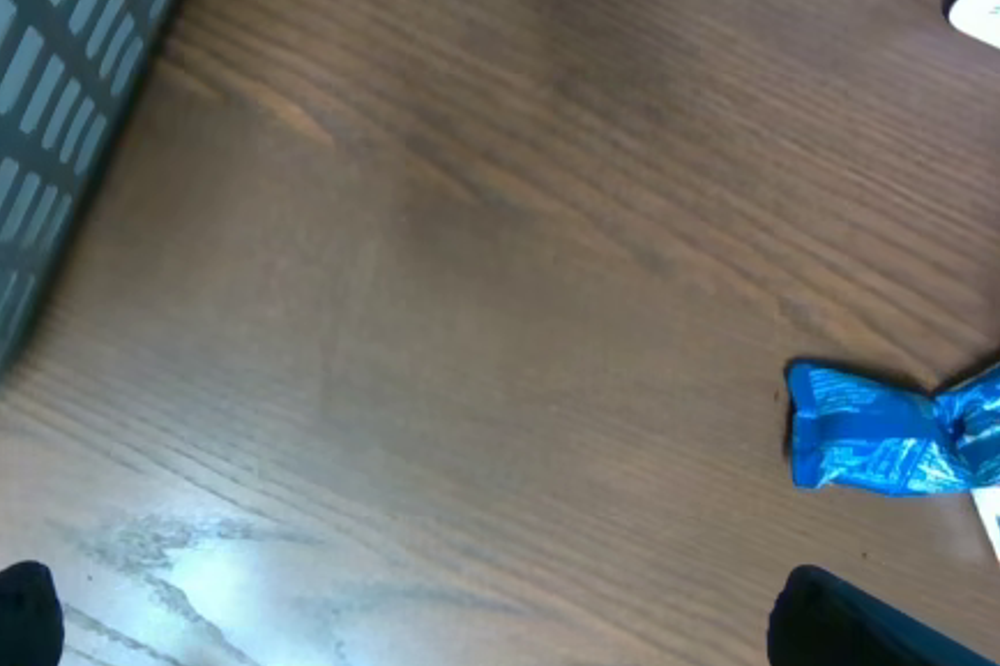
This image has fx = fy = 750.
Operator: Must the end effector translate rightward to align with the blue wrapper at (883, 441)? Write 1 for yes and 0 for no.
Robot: 1
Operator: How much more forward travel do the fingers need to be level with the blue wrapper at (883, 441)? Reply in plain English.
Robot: Only counting the approach direction, the blue wrapper at (883, 441) is forward of the fingertip plane by 24 cm.
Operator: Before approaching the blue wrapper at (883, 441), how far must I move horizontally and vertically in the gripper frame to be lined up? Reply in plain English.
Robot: The sideways and vertical offset from the gripper's axis to the blue wrapper at (883, 441) is 23 cm right and 13 cm down.
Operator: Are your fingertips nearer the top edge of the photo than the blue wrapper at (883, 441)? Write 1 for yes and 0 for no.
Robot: 0.
